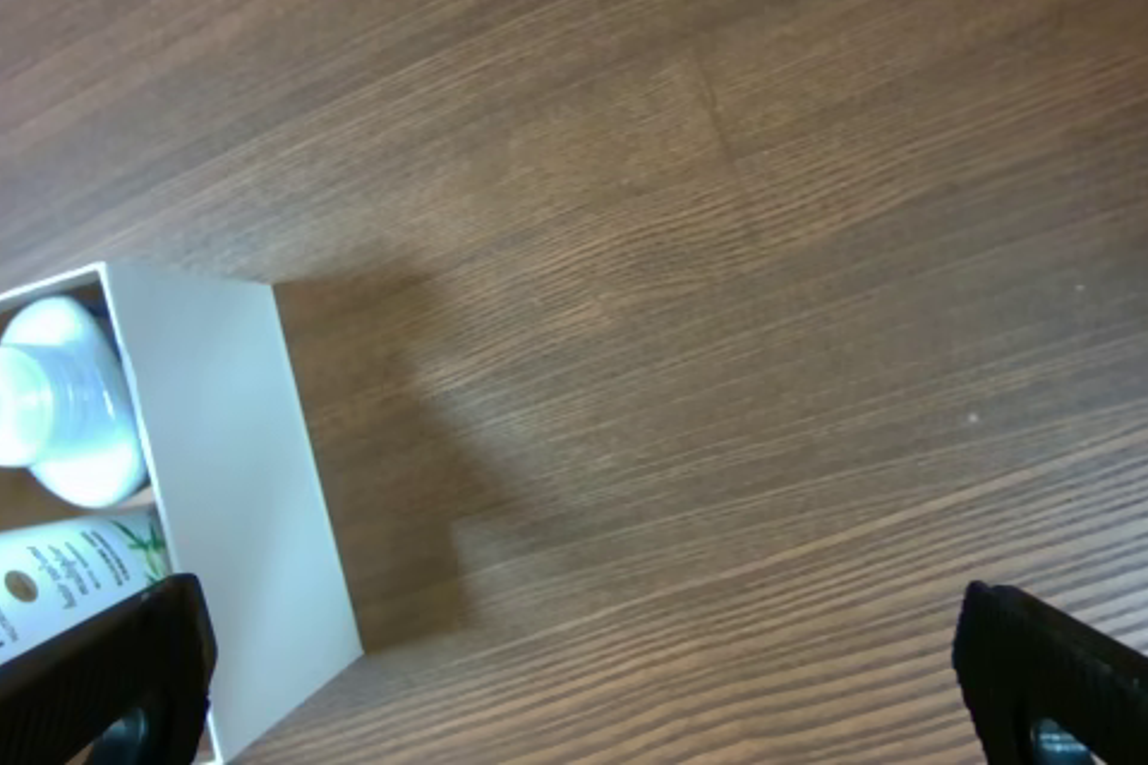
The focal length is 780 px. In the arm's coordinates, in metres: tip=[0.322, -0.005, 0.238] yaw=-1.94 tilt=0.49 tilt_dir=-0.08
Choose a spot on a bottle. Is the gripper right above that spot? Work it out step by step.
Bottle: pixel (27, 408)
Spot straight below the gripper: (694, 433)
Gap right in the picture ≈ -0.214 m
Gap up in the picture ≈ 0.015 m
Picture right, in the arm's axes = (cos(yaw), sin(yaw)) = (cos(-1.94), sin(-1.94)) = (-0.361, -0.933)
Picture up, in the arm's axes = (-sin(yaw), cos(yaw)) = (0.933, -0.361)
Move = gap right · picture right + gap up · picture up = -0.214 · (-0.361, -0.933) + 0.015 · (0.933, -0.361) = (0.091, 0.194) m
Target = tip + move = (0.322, -0.005) + (0.091, 0.194) = (0.413, 0.189) m
Distance to move = √(0.091² + 0.194²) = 0.214 m
Lined up (within 0.02 m)? 0.214 ≥ 0.02, so no
